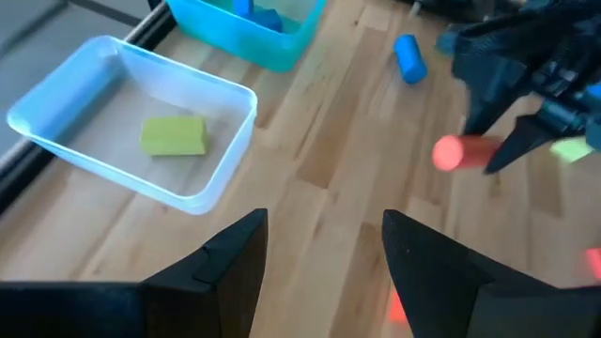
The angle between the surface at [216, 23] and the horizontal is 83 deg.
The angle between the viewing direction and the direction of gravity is 29 deg.
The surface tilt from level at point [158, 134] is 12 deg.
